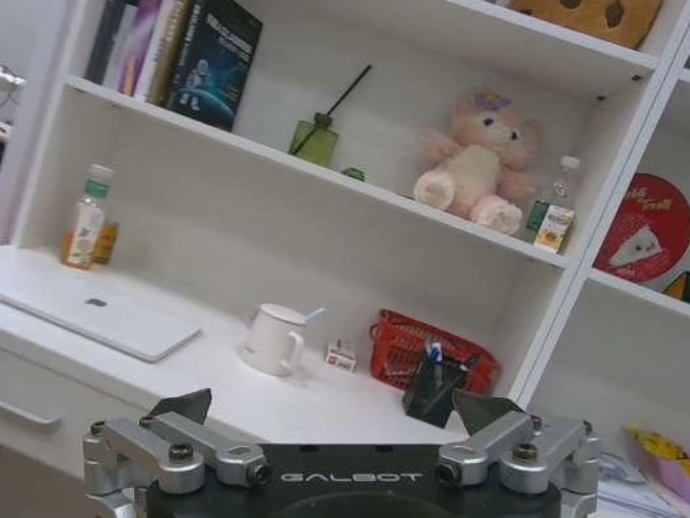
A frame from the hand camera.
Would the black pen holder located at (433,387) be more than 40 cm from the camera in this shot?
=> Yes.
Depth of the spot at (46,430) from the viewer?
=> About 59.2 cm.
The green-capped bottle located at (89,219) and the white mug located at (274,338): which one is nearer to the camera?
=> The white mug.
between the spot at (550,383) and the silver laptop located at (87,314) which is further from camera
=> The spot at (550,383).
